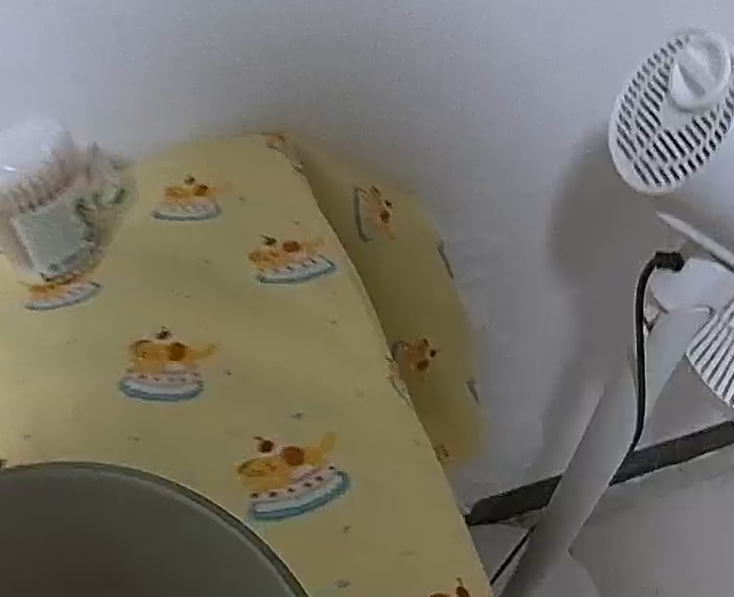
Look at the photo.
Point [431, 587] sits 22.3cm from the camera.
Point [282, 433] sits 26.5cm from the camera.
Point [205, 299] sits 31.6cm from the camera.
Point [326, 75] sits 41.4cm from the camera.
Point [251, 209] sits 36.0cm from the camera.
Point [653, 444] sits 98.3cm from the camera.
